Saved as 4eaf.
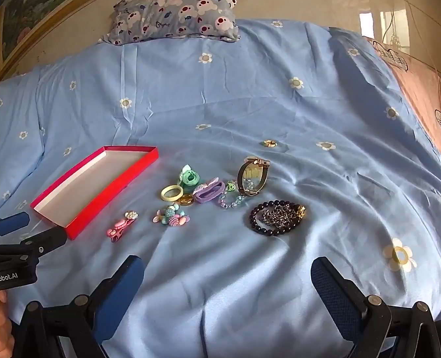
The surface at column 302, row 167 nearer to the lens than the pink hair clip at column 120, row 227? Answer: No
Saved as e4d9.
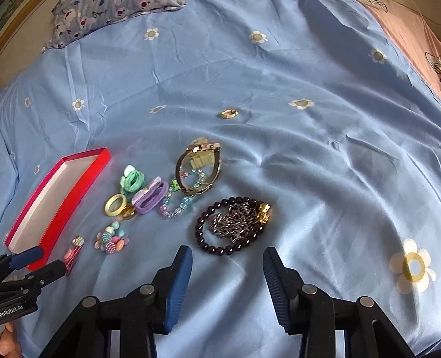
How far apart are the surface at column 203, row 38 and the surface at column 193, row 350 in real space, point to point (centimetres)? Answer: 63.1
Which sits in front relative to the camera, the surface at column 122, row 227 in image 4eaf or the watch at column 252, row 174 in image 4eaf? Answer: surface at column 122, row 227 in image 4eaf
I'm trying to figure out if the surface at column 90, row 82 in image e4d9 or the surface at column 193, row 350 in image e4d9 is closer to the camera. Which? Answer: surface at column 193, row 350 in image e4d9
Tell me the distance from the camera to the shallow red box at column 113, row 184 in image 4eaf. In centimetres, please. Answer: 33.7
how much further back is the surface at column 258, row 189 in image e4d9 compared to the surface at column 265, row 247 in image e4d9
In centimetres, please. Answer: 4.8
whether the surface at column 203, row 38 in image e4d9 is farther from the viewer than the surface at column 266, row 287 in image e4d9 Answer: Yes
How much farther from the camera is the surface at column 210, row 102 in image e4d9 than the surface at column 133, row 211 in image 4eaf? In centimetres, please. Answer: 10.2
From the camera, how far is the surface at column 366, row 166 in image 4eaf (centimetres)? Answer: 30.8
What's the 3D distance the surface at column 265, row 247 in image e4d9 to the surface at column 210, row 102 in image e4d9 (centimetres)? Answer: 32.5
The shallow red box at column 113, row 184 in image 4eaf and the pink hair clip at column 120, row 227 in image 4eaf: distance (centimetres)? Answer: 11.8
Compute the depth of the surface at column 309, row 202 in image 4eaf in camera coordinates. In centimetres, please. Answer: 25.4
